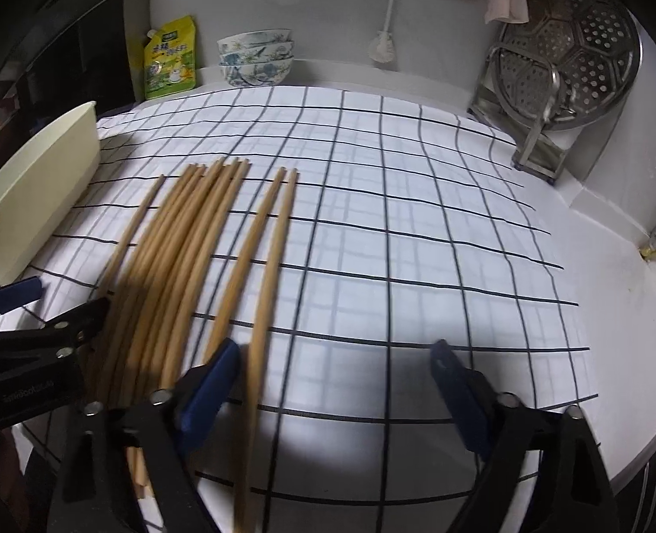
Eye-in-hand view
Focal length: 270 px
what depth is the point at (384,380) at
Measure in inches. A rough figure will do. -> 4in
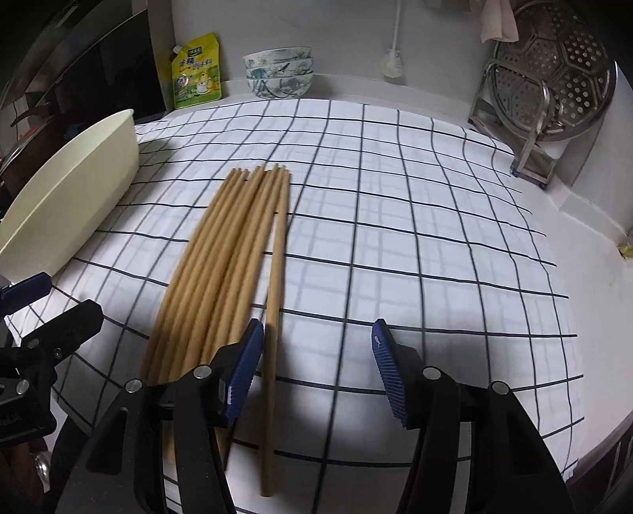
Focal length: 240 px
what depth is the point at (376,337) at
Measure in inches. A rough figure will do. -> 4in
